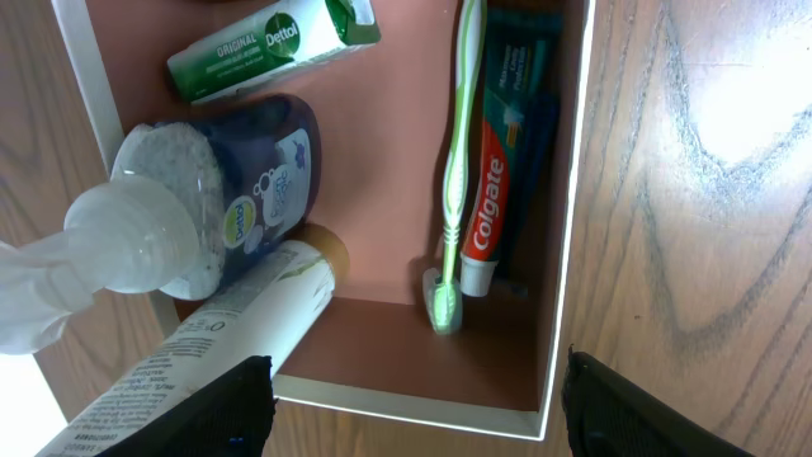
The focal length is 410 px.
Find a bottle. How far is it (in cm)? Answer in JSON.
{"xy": [201, 202], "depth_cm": 15.7}
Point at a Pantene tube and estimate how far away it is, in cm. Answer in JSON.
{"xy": [255, 319], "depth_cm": 18.2}
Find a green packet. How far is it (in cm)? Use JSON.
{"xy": [297, 33], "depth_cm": 16.6}
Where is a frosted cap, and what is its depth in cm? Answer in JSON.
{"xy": [477, 271], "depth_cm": 22.0}
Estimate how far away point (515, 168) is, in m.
0.210
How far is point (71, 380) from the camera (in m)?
0.411
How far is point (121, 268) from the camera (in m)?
0.140
